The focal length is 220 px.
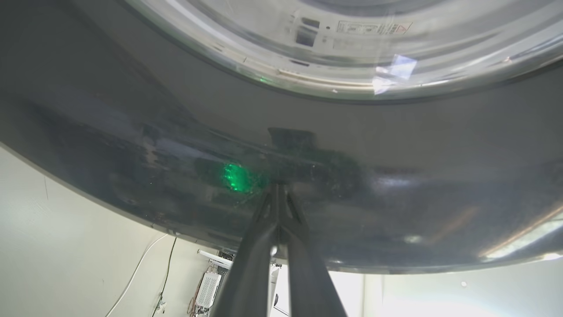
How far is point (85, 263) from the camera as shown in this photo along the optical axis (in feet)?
1.925
